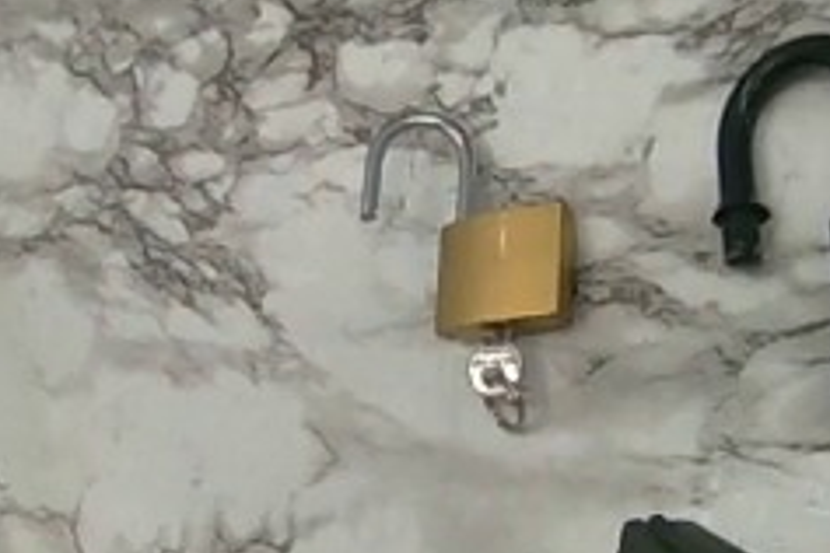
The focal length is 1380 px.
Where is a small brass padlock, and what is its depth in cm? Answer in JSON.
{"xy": [506, 257], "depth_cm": 35.3}
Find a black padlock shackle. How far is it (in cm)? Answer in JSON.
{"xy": [817, 54], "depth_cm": 31.2}
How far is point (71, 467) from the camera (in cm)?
46.5
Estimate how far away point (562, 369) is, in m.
0.349
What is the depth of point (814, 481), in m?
0.300
